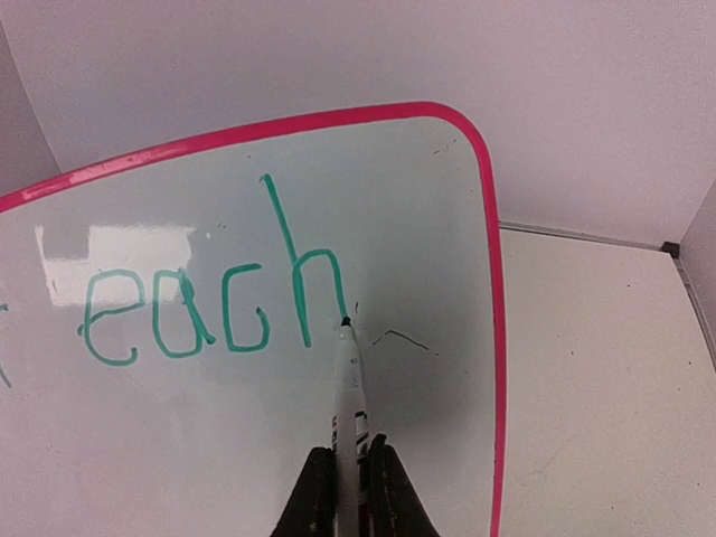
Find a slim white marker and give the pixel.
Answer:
(349, 382)

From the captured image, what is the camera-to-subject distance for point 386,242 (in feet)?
0.42

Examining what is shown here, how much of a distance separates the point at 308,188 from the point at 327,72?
35.9cm

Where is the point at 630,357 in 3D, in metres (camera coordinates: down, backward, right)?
(0.094, -0.330, 0.299)

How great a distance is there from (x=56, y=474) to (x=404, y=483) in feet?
0.50

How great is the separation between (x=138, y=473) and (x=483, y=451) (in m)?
0.15

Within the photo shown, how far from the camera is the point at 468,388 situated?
0.14 m

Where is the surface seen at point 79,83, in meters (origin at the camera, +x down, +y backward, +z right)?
(-0.308, -0.480, -0.448)

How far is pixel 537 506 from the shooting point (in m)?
0.25

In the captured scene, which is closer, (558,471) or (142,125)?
(558,471)

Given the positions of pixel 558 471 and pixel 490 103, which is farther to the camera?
pixel 490 103

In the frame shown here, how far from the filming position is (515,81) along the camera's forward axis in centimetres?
36.7

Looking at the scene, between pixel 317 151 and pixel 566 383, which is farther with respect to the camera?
pixel 566 383

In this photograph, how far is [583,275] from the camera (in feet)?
1.35

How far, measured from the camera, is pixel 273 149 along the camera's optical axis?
0.12 m

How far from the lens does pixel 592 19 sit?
0.29 m

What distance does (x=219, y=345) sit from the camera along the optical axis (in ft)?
0.40

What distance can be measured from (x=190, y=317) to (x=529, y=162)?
0.45 meters
